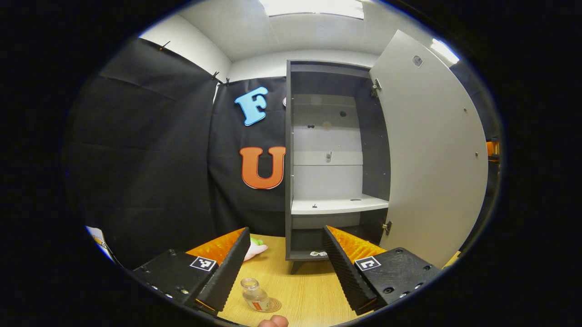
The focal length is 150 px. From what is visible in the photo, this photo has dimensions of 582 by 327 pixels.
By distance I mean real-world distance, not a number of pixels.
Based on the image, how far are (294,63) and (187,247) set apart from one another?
1275 mm

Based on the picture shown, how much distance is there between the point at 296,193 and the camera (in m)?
0.68

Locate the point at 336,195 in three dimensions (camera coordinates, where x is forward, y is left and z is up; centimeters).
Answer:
(65.9, -22.2, -17.8)

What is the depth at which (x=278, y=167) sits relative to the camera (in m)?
0.85

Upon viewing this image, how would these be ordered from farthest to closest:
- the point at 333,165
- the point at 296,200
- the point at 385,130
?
the point at 333,165, the point at 296,200, the point at 385,130

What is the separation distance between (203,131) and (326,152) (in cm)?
79.1

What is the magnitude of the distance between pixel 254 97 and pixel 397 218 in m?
1.17

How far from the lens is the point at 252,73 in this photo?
1561 millimetres

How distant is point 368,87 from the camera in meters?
0.51

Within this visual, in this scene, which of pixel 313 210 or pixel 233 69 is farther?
pixel 233 69

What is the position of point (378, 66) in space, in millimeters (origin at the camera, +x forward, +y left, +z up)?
(361, -344, 424)

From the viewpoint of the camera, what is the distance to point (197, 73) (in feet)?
2.29

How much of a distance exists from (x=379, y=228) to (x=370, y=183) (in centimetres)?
23.5

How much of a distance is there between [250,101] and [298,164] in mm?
689

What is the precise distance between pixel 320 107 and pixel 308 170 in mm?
379

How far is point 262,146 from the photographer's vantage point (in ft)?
2.96

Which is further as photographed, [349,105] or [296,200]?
[349,105]

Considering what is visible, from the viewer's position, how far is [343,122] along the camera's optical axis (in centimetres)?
68.9

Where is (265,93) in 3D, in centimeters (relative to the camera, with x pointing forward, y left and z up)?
(98.4, 18.8, 60.3)

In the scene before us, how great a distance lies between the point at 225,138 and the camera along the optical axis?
2.997 feet

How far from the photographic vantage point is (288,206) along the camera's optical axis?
389 millimetres

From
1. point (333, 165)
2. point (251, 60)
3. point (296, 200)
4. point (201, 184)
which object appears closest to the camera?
point (296, 200)
